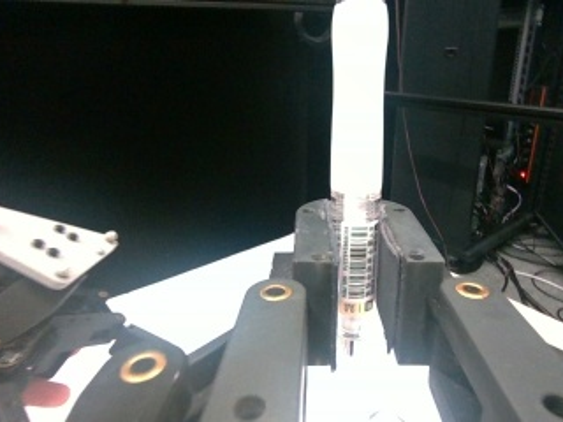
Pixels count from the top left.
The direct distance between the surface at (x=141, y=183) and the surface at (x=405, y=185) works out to 101.1 centimetres.
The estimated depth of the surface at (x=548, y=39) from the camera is 163.1 centimetres.
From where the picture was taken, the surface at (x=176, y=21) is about 103.5 centimetres away.
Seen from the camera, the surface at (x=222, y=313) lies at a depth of 40.9 centimetres.
